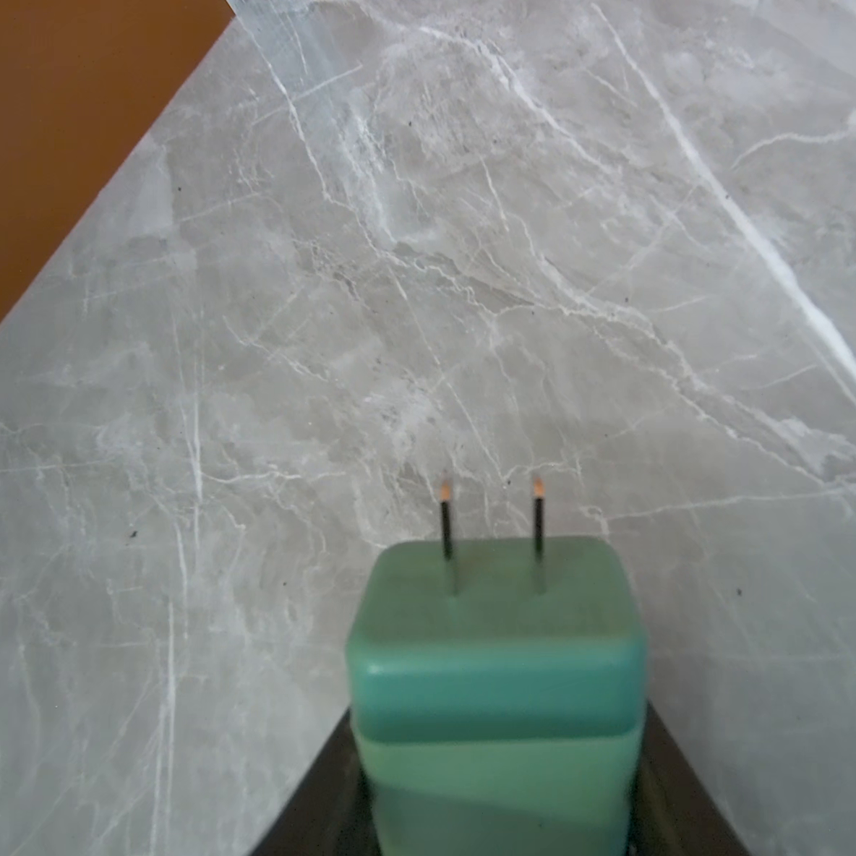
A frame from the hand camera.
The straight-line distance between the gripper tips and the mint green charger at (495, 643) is 3.9 centimetres.
